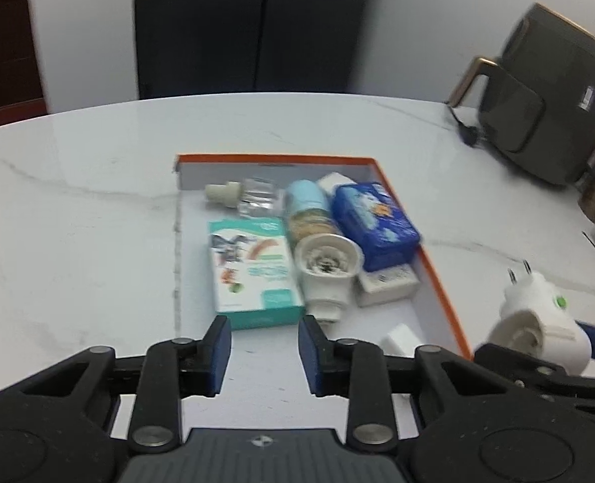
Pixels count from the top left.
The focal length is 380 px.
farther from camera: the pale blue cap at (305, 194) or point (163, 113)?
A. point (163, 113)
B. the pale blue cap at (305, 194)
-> A
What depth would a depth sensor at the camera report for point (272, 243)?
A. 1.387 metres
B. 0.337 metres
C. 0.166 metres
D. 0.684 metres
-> B
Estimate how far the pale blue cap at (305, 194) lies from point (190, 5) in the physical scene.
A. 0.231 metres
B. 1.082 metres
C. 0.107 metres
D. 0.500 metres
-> B
